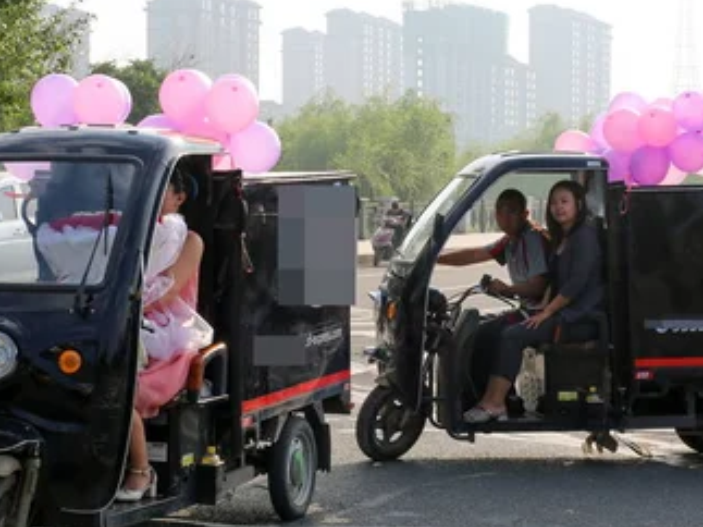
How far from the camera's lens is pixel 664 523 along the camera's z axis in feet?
28.1

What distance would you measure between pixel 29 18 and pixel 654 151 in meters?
21.2

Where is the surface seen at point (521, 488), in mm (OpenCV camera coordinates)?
(916, 1215, 9581)

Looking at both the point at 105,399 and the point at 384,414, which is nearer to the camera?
the point at 105,399

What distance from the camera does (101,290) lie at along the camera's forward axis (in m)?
7.03

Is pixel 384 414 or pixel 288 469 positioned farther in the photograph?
pixel 384 414

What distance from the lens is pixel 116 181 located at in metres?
7.33

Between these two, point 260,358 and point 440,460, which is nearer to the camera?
point 260,358

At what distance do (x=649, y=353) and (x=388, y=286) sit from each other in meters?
1.60

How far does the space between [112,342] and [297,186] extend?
6.14 ft

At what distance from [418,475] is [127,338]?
3.37 m

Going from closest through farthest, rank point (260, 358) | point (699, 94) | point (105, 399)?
point (105, 399) → point (260, 358) → point (699, 94)

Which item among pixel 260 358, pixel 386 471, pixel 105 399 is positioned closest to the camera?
pixel 105 399

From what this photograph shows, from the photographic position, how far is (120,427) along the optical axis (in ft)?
22.9

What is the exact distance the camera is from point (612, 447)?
10.6 meters

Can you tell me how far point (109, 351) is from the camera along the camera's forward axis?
6.95 metres

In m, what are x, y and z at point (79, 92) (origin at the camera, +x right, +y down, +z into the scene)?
(-1.61, -1.01, 10.46)

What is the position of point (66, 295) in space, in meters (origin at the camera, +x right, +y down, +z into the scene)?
(-1.13, 0.13, 7.04)

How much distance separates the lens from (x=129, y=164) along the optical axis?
7351mm

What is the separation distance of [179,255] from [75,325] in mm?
749

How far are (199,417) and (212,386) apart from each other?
0.20 meters

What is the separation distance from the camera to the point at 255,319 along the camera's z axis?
8252 millimetres

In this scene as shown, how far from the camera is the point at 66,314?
6.99 m
